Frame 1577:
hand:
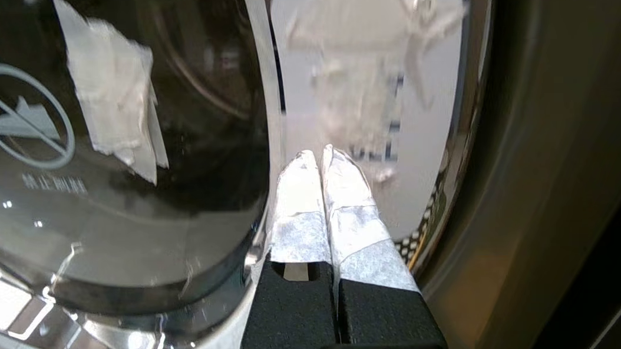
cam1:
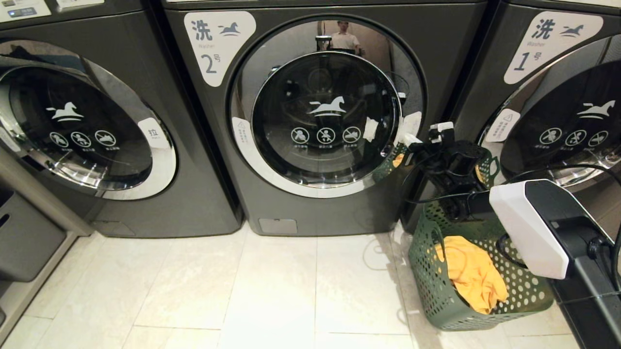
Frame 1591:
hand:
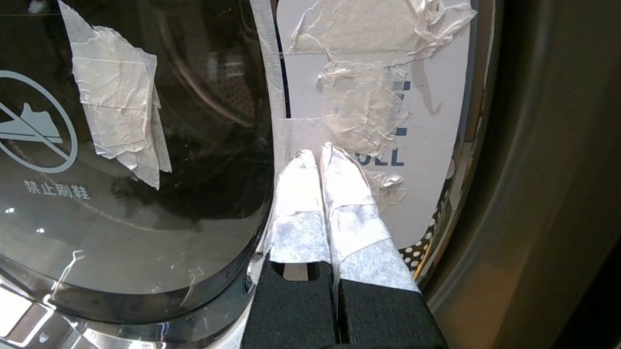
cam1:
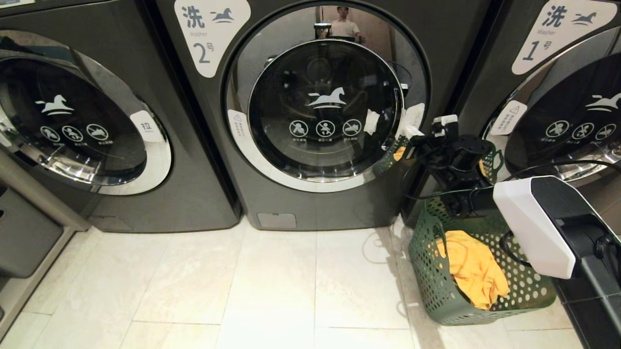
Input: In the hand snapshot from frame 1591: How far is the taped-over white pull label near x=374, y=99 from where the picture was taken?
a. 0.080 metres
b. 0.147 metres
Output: b
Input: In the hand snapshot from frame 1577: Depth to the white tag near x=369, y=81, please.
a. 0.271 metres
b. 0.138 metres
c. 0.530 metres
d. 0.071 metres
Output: b
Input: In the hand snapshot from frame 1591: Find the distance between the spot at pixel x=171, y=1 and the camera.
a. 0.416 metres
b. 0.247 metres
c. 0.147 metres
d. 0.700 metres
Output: c
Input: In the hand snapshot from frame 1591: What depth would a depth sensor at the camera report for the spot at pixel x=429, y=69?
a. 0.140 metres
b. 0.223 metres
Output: a
